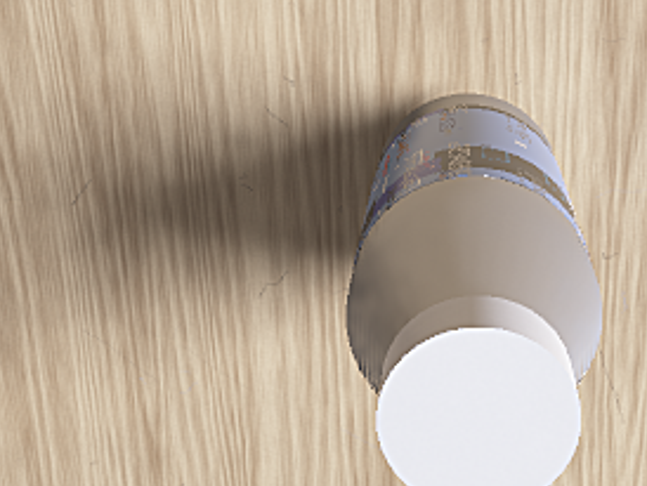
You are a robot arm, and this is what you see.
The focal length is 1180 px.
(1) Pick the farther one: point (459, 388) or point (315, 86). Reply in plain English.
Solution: Depth comparison of point (459, 388) and point (315, 86): the farther is point (315, 86).
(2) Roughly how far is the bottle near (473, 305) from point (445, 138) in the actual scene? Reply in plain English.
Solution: The straight-line distance between the bottle near (473, 305) and point (445, 138) is 7.9 centimeters.
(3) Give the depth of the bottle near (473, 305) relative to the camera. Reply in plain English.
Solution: The picture puts the bottle near (473, 305) at a depth of 17.4 centimeters.
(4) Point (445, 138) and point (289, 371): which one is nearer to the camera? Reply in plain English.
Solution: Out of point (445, 138) and point (289, 371), closest to the camera is point (445, 138).
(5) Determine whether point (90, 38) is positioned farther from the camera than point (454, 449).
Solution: yes
